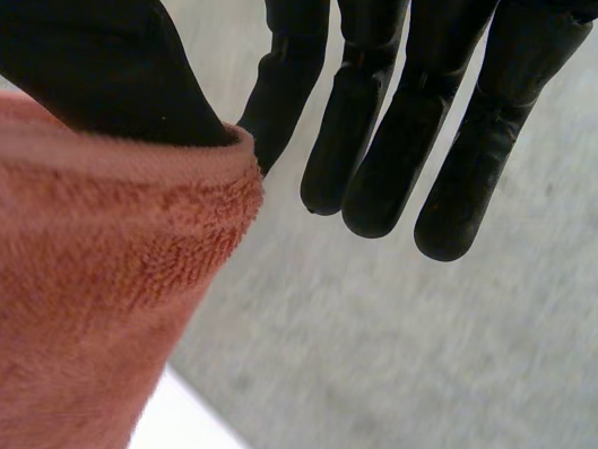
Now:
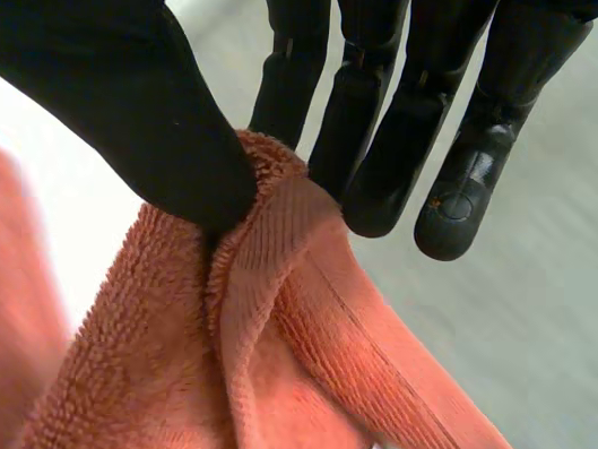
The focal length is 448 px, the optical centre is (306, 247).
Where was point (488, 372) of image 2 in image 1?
[304, 361]
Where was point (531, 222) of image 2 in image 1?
[306, 236]
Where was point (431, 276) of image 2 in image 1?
[245, 297]
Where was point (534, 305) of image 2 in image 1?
[323, 300]
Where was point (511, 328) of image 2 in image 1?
[312, 322]
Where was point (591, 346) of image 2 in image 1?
[368, 320]
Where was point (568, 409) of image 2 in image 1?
[364, 372]
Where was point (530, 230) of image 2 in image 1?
[307, 242]
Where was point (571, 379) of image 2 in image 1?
[360, 348]
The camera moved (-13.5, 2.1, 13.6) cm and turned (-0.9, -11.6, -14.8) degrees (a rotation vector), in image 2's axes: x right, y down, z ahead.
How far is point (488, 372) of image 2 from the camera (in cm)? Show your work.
In image 1: (304, 361)
Lens distortion: small
Without the rotation = (304, 361) rotated by (0.9, 11.6, 14.8) degrees = (366, 362)
Parallax in x = 366 - 488 = -122 px
Pixels from centre = 366 - 306 = 60 px
Depth = (focal length * move right - pixels from centre * move ahead) / parallax = (448 * (-13.5) - 60 * 13.6) / (-122) = (-6048 - 816) / (-122) = -6864 / (-122) = 56.3 cm
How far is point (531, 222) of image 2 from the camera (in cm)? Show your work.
In image 1: (306, 236)
Lens distortion: small
Without the rotation = (306, 236) rotated by (0.9, 11.6, 14.8) degrees = (401, 241)
Parallax in x = 401 - 531 = -130 px
Pixels from centre = 401 - 306 = 95 px
Depth = (focal length * move right - pixels from centre * move ahead) / parallax = (448 * (-13.5) - 95 * 13.6) / (-130) = (-6048 - 1292) / (-130) = -7340 / (-130) = 56.5 cm
